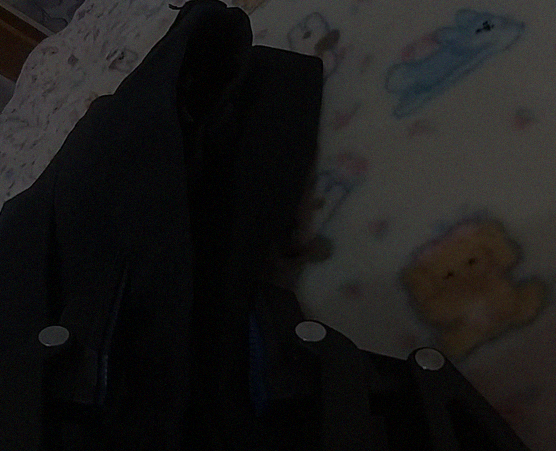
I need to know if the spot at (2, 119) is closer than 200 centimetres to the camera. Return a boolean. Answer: true
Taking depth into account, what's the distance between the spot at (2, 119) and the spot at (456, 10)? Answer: 110 centimetres
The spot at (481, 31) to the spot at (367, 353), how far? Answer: 10 centimetres
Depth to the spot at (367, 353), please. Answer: 9 centimetres
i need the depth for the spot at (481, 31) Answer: 11 centimetres
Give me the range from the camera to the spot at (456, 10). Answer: 12 centimetres
